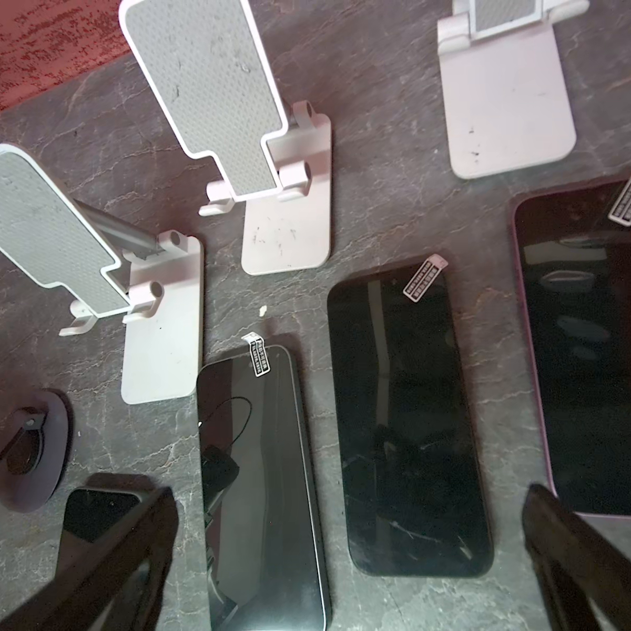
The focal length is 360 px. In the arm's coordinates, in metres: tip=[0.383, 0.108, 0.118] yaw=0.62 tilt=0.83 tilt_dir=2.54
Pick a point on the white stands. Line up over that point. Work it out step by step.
White stands: pixel (195, 92)
Where the gripper would land: (408, 467)
Gap right in the picture: about -0.081 m
Gap up in the picture: about 0.172 m
Picture right, in the arm's axes = (cos(yaw), sin(yaw)) = (cos(0.62), sin(0.62)) = (0.814, 0.581)
Picture up, in the arm's axes = (-sin(yaw), cos(yaw)) = (-0.581, 0.814)
Move = gap right * picture right + gap up * picture up = -0.081 * (0.814, 0.581) + 0.172 * (-0.581, 0.814) = (-0.166, 0.093) m
Target = tip + move = (0.383, 0.108) + (-0.166, 0.093) = (0.217, 0.201) m
Distance to move = sqrt((-0.166)^2 + 0.093^2) = 0.190 m
Lined up before the move (within 0.02 m)? 0.190 >= 0.02, so no
